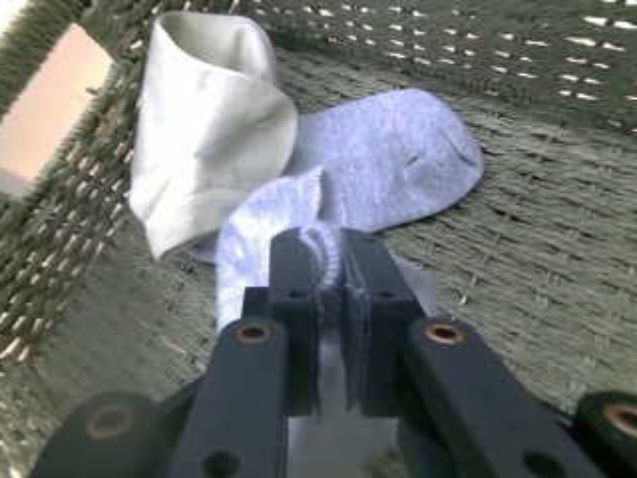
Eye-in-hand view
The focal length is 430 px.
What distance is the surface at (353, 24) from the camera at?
About 23.1 cm from the camera.

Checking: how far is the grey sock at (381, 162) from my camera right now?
About 21.1 cm from the camera.

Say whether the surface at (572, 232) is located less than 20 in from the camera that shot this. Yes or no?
Yes.

